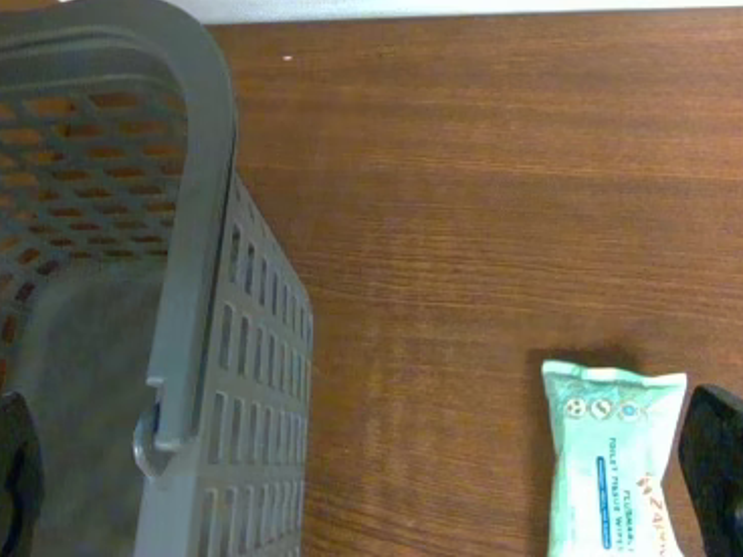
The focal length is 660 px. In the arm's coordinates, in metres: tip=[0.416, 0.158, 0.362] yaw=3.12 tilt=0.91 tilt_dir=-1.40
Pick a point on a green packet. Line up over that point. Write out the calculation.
Green packet: pixel (614, 406)
Where the gripper would land: (495, 481)
Error right in the image ≈ 0.076 m
Error up in the image ≈ 0.042 m
Image right, in the arm's axes = (cos(yaw), sin(yaw)) = (cos(3.12), sin(3.12)) = (-1.000, 0.022)
Image up, in the arm's axes = (-sin(yaw), cos(yaw)) = (-0.022, -1.000)
Move = error right · image right + error up · image up = 0.076 · (-1.000, 0.022) + 0.042 · (-0.022, -1.000) = (-0.077, -0.040) m
New position = tip + move = (0.416, 0.158) + (-0.077, -0.040) = (0.339, 0.118) m
Length of the move = √((-0.077)² + (-0.040)²) = 0.087 m
Already lined up (within 0.02 m)? 0.087 ≥ 0.02, so no
